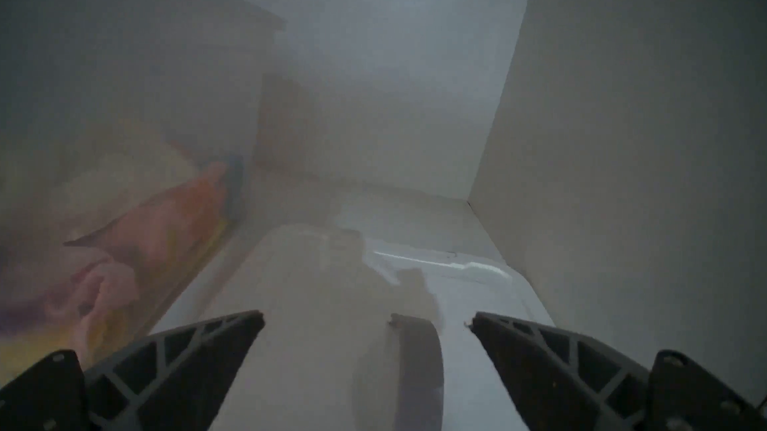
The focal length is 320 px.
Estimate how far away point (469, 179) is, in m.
0.59
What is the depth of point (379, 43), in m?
0.49
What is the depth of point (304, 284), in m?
0.28
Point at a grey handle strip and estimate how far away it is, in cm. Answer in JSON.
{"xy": [417, 427], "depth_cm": 15.2}
